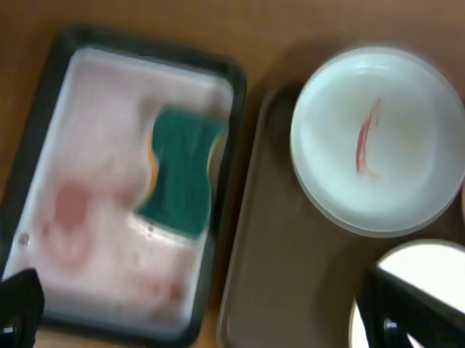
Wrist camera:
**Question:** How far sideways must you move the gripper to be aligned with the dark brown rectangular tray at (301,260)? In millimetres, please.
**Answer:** 99 millimetres to the right

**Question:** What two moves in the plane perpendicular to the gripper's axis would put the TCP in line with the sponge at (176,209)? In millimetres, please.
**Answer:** 23 millimetres to the left, 85 millimetres down

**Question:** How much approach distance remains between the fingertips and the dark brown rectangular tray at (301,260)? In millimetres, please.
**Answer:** 176 millimetres

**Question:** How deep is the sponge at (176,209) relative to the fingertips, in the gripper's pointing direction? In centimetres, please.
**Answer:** 17.1 centimetres

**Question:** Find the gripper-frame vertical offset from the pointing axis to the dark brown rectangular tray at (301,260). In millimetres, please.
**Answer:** 148 millimetres down

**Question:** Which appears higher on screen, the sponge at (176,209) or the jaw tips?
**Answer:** the sponge at (176,209)

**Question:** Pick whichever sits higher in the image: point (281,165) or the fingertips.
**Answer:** point (281,165)

